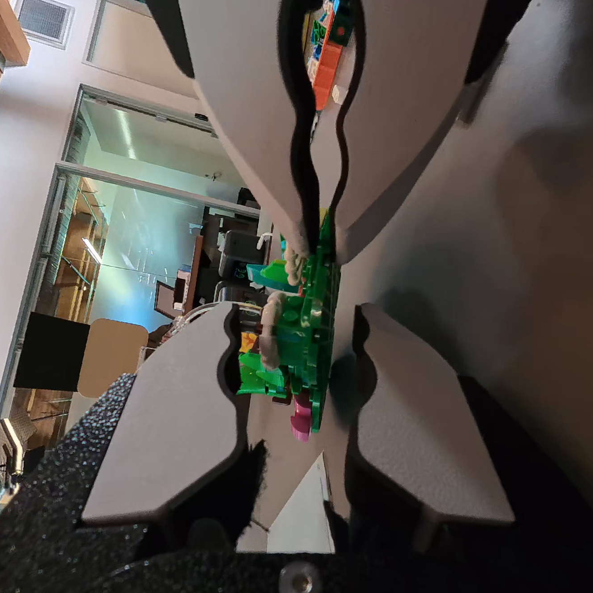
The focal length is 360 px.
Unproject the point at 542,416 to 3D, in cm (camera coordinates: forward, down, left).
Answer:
(7.9, 2.8, -5.6)

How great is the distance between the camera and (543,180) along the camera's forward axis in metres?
0.095

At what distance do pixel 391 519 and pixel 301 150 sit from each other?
88 millimetres

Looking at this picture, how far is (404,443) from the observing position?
2.81 inches

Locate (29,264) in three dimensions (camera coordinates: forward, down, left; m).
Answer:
(3.564, -0.284, 2.583)

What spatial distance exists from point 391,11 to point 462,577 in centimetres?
9.7

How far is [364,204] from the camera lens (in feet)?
0.315

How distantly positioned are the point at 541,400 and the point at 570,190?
4.9 cm

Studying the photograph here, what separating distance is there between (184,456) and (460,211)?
11.2 cm

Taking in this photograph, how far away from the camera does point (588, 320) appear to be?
75 mm

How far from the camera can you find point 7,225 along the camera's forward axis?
3585mm

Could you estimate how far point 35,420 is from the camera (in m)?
3.370

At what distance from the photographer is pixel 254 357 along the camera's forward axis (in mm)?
145

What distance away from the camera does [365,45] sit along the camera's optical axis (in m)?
0.078

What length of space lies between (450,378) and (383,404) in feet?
0.069

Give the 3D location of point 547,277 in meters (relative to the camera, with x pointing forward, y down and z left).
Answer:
(0.087, -0.004, -0.060)

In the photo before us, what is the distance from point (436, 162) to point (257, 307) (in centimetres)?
25.0

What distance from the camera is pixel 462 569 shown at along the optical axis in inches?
1.86
